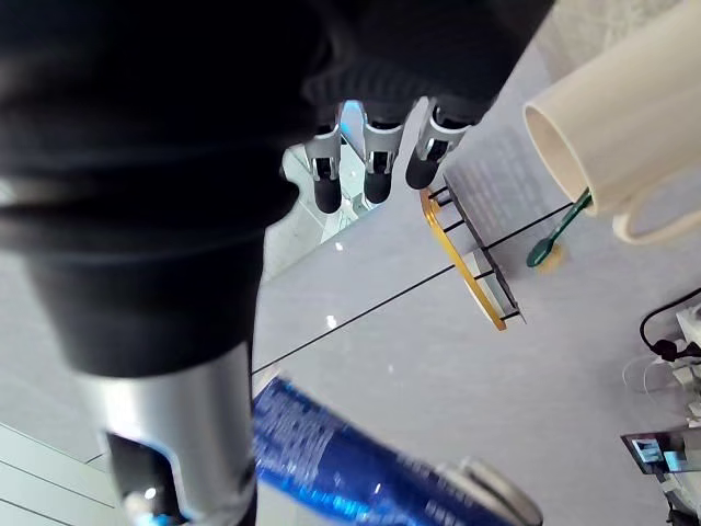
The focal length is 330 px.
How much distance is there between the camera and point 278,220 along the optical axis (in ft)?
0.232

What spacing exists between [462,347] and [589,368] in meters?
0.284

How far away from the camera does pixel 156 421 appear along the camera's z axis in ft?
0.239

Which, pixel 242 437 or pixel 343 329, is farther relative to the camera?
pixel 343 329

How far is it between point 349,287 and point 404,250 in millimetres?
148

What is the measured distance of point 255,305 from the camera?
0.082 m

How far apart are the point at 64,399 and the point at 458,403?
3.591 feet

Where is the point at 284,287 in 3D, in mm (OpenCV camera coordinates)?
(-133, 26, 772)

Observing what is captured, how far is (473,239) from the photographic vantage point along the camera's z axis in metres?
0.608

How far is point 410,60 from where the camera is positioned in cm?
6.4

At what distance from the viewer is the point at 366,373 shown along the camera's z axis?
843 millimetres

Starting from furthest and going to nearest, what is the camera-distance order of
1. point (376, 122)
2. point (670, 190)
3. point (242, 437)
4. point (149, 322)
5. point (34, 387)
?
point (34, 387)
point (670, 190)
point (376, 122)
point (242, 437)
point (149, 322)

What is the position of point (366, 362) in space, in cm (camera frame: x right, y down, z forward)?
(6.2, 21.3, 82.5)

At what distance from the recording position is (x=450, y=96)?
76mm

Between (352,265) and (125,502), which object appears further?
(352,265)

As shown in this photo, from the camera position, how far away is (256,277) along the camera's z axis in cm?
7.7

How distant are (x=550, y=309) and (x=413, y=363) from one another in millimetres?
316
